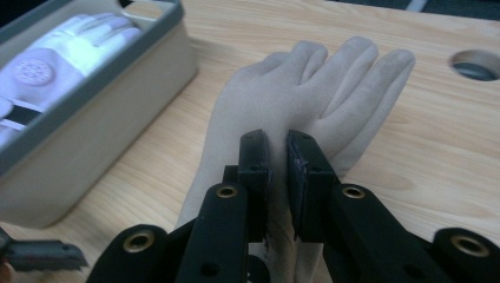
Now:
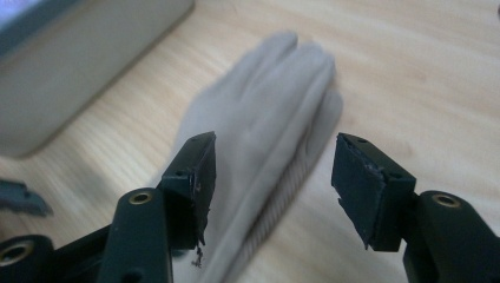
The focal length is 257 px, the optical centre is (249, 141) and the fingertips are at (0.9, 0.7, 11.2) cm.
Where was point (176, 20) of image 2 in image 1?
[184, 84]
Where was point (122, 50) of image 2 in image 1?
[140, 115]
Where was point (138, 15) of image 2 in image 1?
[154, 85]
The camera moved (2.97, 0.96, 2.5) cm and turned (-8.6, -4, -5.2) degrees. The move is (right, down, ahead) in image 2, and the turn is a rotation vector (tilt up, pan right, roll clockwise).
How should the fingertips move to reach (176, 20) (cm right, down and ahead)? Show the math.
Same point in image 1: (184, 84)
Lens distortion: small
With the camera's turn undone = (184, 84) rotated by (8.6, 4, 5.2) degrees = (208, 38)
Disparity in x = 208 - 176 = 32 px
Pixels from centre = 208 - 249 = -41 px
Depth = (focal length * move right - pixels from centre * move ahead) / disparity = (257 * 2.97 - (-41) * 2.5) / 32 = (763.29 - (-102.5)) / 32 = 865.79 / 32 = 27.1 cm
Right of the camera ~ -7.8 cm
Down from the camera ~ -12.8 cm
From the fingertips = (right, down, depth) - fingertips = (-7.8, -12.8, 27.1) - (0.9, 0.7, 11.2) = (-8.7, -13.5, 15.9) cm
Between the fingers? no
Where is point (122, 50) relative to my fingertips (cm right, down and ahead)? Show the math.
Same point in image 1: (140, 115)
Lens distortion: small
With the camera's turn undone = (140, 115) rotated by (8.6, 4, 5.2) degrees = (162, 67)
Disparity in x = 162 - 122 = 40 px
Pixels from centre = 162 - 249 = -87 px
Depth = (focal length * move right - pixels from centre * move ahead) / disparity = (257 * 2.97 - (-87) * 2.5) / 40 = (763.29 - (-217.5)) / 40 = 980.79 / 40 = 24.5 cm
Right of the camera ~ -12.3 cm
Down from the camera ~ -8.8 cm
From the fingertips = (right, down, depth) - fingertips = (-12.3, -8.8, 24.5) - (0.9, 0.7, 11.2) = (-13.2, -9.5, 13.3) cm
Between the fingers? no
